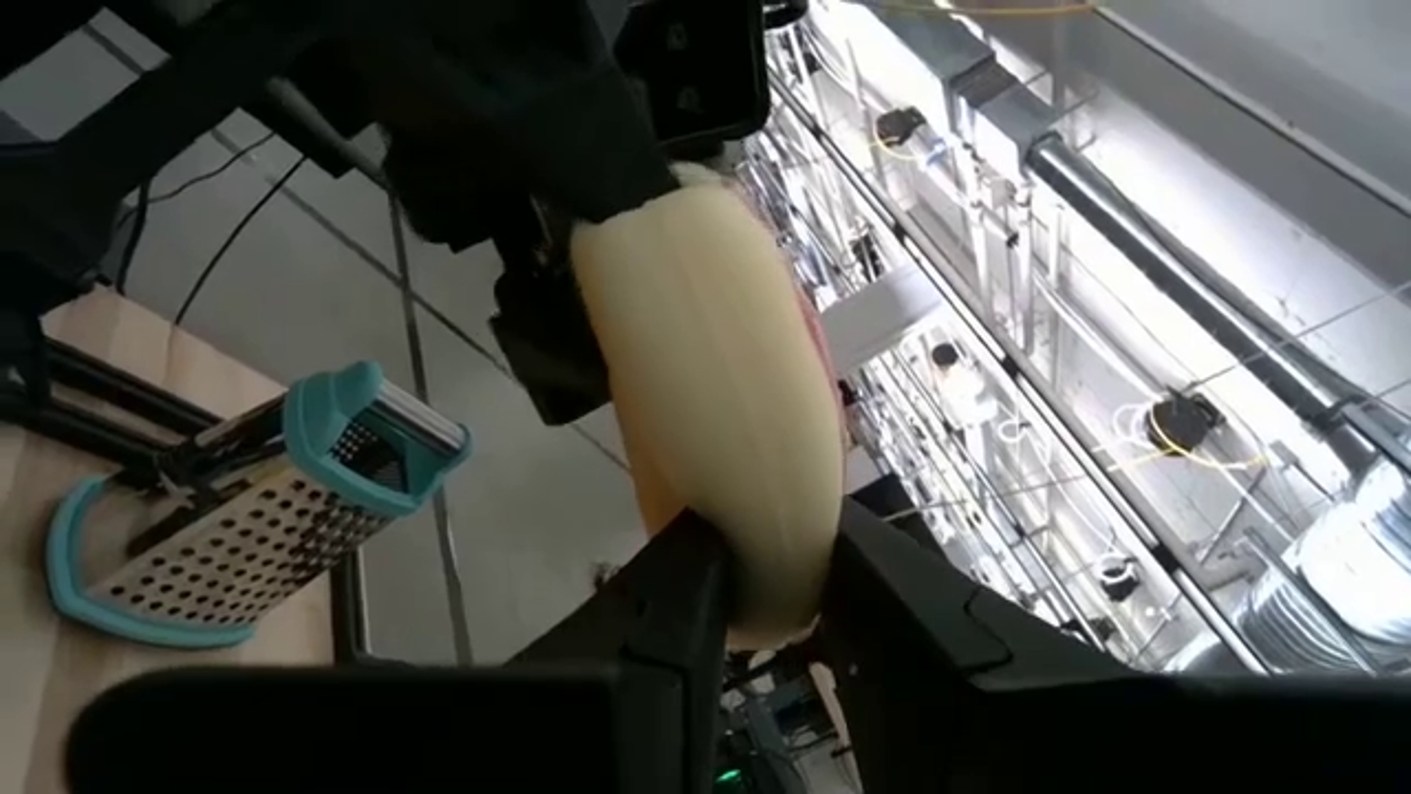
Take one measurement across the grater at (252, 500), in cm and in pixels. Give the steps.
Actual span ≈ 13.9 cm
Endpoints: (218, 426), (295, 592)
Apparent span = sqrt((295 - 218)^2 + (592 - 426)^2) = 183 px
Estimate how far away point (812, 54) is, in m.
5.700
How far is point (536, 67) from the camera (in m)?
0.131
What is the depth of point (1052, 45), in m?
3.487
